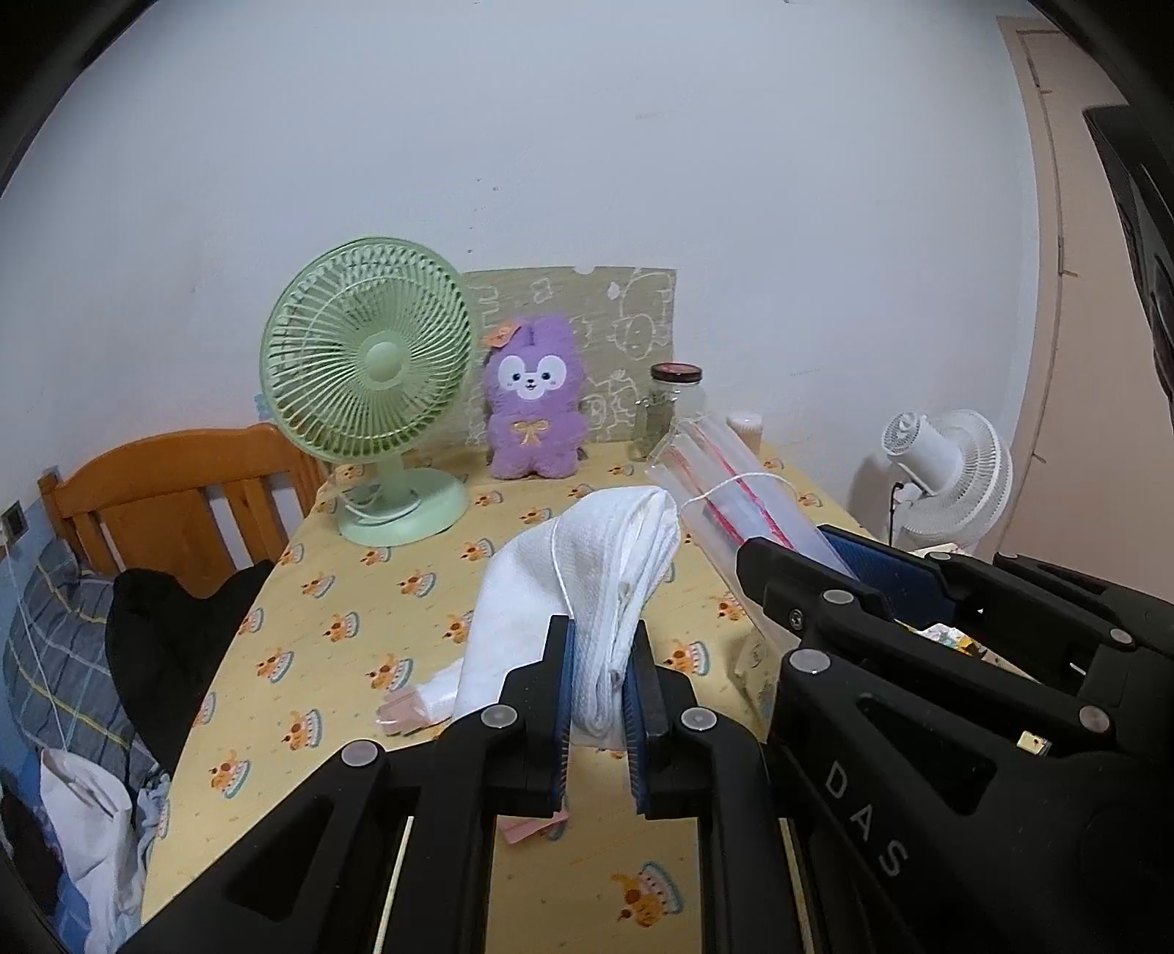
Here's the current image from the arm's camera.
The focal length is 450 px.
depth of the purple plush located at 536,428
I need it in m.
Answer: The purple plush located at 536,428 sits 0.577 metres from the camera.
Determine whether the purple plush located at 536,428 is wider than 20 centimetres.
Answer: No
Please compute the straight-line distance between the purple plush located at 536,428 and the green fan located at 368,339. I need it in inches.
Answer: The actual distance between the purple plush located at 536,428 and the green fan located at 368,339 is close to 10.9 inches.
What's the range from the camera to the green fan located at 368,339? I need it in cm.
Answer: In camera coordinates, the green fan located at 368,339 has a depth of 33.0 centimetres.
